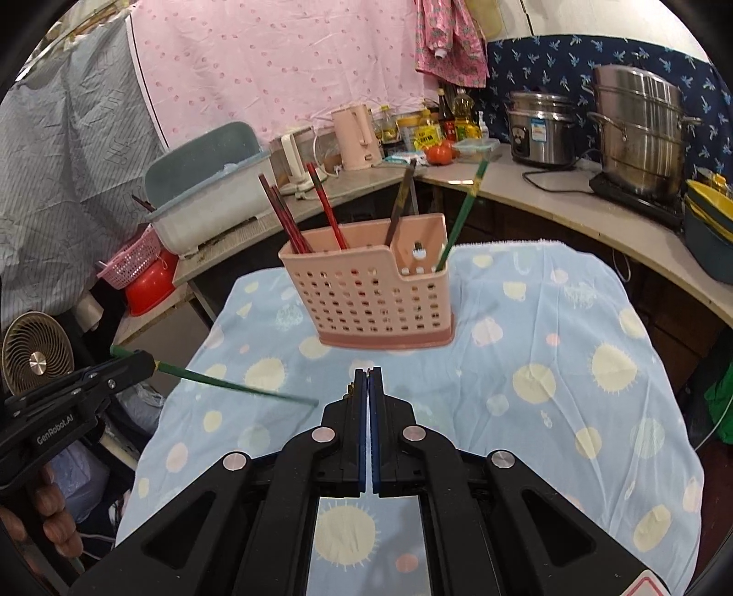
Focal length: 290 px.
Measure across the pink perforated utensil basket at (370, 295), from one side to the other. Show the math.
Physical size ≈ 16.0 cm
Opposite edges: (360, 222), (374, 348)
Apparent size = √((374 - 360)² + (348 - 222)²) = 127 px
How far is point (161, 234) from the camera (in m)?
0.631
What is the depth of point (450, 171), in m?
0.821
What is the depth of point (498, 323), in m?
0.344
